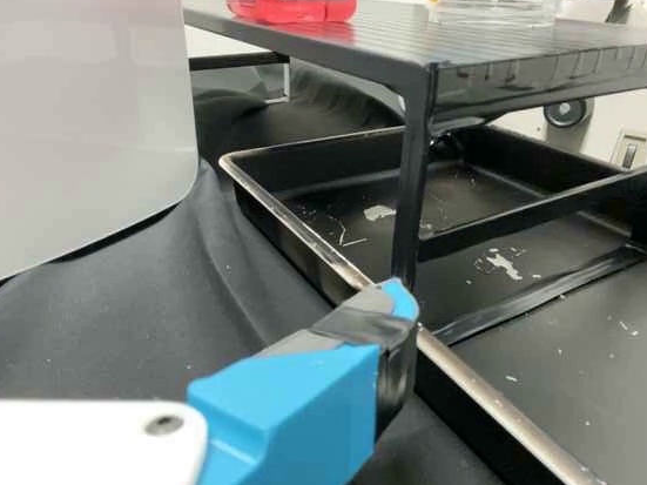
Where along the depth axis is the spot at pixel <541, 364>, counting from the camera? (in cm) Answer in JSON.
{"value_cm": 28.5}

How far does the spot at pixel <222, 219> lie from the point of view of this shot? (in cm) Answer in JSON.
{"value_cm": 38.2}

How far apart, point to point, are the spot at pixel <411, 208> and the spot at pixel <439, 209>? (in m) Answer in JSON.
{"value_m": 0.229}

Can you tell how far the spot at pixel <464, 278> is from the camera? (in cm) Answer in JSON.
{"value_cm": 36.1}

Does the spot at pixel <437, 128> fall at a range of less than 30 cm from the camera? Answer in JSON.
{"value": true}

